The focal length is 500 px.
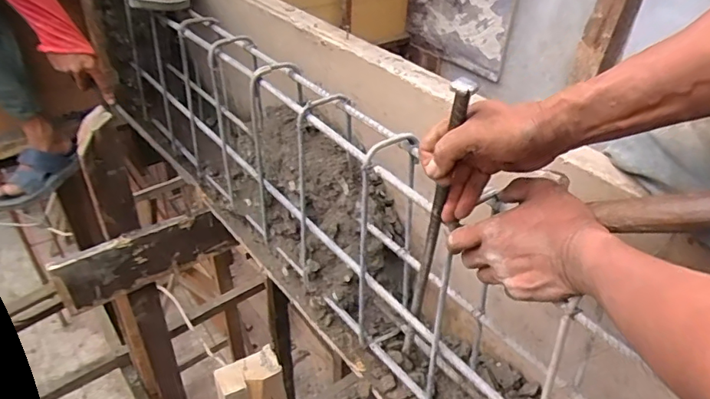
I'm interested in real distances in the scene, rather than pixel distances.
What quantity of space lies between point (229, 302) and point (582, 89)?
204.4cm

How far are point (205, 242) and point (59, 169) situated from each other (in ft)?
1.30

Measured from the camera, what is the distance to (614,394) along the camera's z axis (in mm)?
601

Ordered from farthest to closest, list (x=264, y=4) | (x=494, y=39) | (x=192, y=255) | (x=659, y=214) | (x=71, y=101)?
1. (x=494, y=39)
2. (x=71, y=101)
3. (x=192, y=255)
4. (x=264, y=4)
5. (x=659, y=214)

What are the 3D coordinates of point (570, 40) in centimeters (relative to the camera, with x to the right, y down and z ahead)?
(62.7, -46.2, 145.7)

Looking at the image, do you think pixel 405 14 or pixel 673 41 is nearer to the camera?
pixel 673 41

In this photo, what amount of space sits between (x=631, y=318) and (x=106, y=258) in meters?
0.95

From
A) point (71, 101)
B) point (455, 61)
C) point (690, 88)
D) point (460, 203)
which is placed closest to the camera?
point (690, 88)

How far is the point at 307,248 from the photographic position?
823 mm

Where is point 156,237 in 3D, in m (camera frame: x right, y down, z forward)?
(-0.416, 0.079, 1.048)

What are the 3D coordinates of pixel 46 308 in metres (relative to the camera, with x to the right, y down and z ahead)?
(-1.382, 0.489, 2.245)

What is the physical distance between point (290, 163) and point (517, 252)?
47.9cm

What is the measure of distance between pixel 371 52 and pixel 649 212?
1.579 ft

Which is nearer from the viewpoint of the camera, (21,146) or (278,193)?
(278,193)

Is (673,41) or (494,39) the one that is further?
(494,39)

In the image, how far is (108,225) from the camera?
978 mm

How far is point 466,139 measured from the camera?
0.42m

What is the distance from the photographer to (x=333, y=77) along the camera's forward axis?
853 millimetres

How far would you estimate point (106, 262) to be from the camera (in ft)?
3.28

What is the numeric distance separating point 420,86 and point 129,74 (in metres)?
0.91

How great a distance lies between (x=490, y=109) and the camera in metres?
0.41

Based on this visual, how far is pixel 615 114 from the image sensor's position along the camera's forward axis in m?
0.39

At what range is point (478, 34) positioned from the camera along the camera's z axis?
5.301 ft
